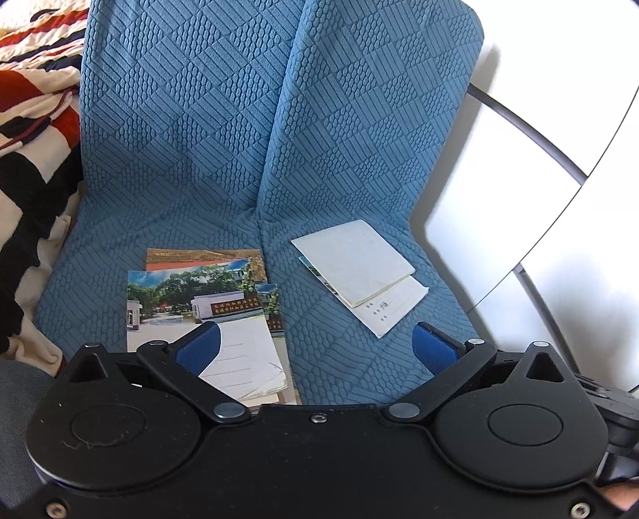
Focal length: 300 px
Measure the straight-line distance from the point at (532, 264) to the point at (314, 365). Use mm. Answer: Around 469 mm, point to point.
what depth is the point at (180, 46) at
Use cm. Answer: Maybe 35.1 cm.
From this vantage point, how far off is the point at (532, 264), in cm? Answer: Its depth is about 48.9 cm.
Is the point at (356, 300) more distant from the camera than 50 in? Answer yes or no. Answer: No
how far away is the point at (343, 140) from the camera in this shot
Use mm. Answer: Roughly 517 mm from the viewpoint.
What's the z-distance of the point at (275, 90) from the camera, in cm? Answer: The point at (275, 90) sits about 43.6 cm away.
